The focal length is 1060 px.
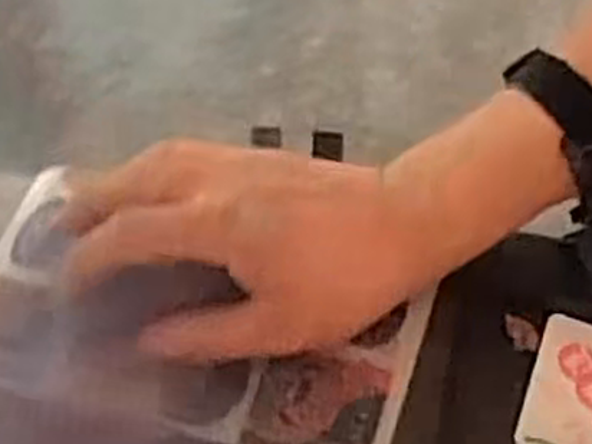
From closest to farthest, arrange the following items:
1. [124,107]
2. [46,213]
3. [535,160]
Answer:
[535,160] → [46,213] → [124,107]

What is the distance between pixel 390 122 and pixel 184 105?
13.60 inches

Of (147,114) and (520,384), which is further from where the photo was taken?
(147,114)

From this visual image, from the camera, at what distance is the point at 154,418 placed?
0.456 m

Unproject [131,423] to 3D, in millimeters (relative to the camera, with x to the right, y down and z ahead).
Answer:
(-70, 86, 458)

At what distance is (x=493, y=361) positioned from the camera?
0.470m

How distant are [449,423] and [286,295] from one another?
9.0 cm

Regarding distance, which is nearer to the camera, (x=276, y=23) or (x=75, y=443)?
(x=75, y=443)

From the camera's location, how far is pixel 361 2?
187.0 centimetres

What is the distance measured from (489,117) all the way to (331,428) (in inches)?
5.76

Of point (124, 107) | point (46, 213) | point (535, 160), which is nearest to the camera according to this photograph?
point (535, 160)

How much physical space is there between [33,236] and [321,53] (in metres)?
1.345

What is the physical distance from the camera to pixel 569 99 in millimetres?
422

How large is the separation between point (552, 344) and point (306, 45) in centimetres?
140.5

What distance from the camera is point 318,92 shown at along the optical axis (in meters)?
1.788

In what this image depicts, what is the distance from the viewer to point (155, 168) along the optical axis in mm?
459

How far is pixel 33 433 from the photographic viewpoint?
0.462m

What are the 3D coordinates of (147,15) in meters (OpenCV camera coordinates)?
(-0.286, -0.400, 2.064)

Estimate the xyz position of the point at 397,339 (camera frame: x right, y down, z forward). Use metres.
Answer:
(0.044, 0.051, 0.460)

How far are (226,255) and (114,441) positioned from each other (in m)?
0.096

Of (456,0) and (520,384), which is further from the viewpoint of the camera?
(456,0)

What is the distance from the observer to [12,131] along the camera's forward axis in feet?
6.477

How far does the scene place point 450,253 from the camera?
0.442m
